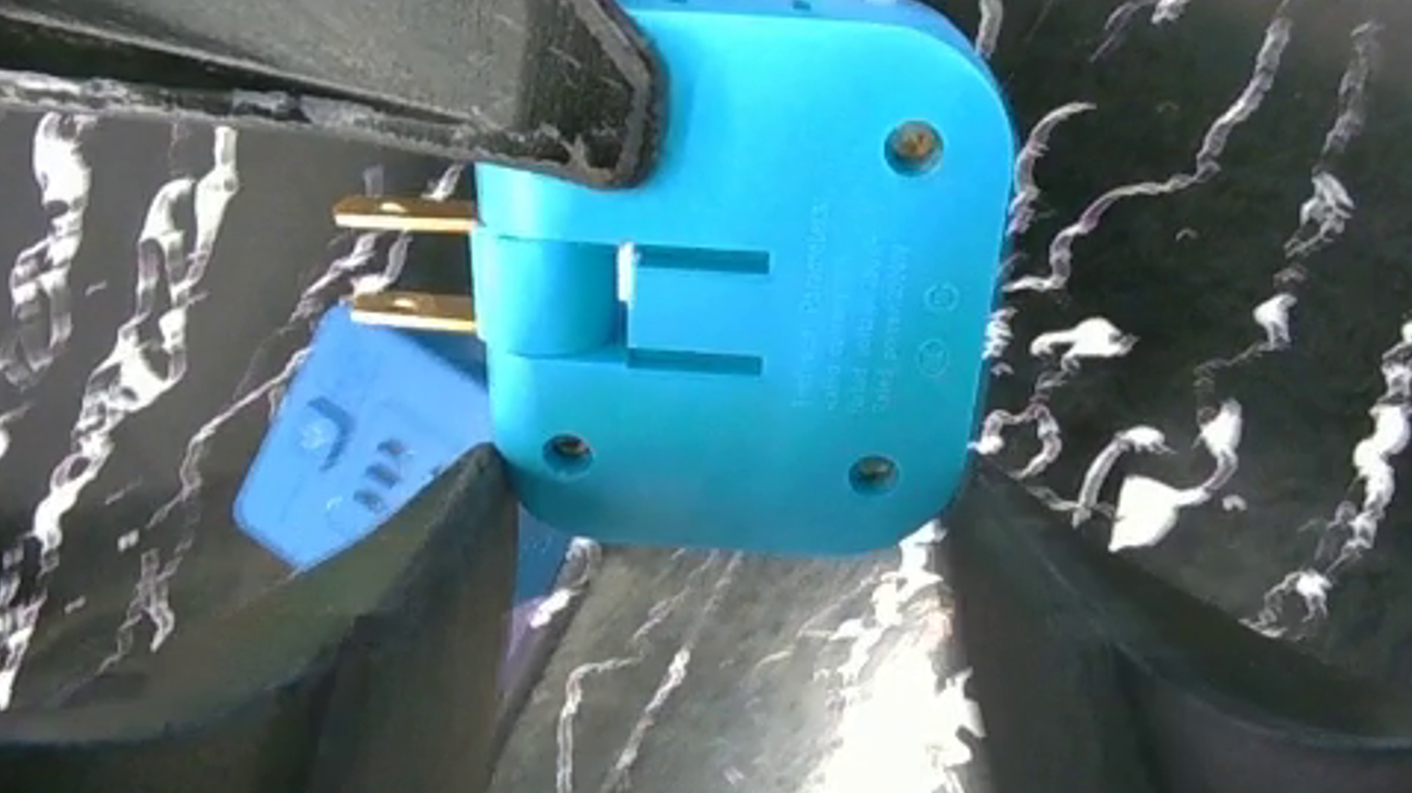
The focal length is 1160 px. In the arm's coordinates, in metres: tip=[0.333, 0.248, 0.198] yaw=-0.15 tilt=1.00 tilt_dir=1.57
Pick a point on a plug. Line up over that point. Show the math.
Plug: at (735, 343)
Where the gripper would land: (728, 475)
Gap right in the picture: about 0.006 m
Gap up in the picture: about 0.015 m
Picture right, in the arm's axes = (cos(yaw), sin(yaw)) = (cos(-0.15), sin(-0.15)) = (0.989, -0.149)
Picture up, in the arm's axes = (-sin(yaw), cos(yaw)) = (0.149, 0.989)
Move = gap right * picture right + gap up * picture up = 0.006 * (0.989, -0.149) + 0.015 * (0.149, 0.989) = (0.008, 0.014) m
Goal = tip + move = (0.333, 0.248) + (0.008, 0.014) = (0.341, 0.262) m
Distance to move = sqrt(0.008^2 + 0.014^2) = 0.016 m
Lined up already (within 0.02 m)? 0.016 < 0.02, so yes
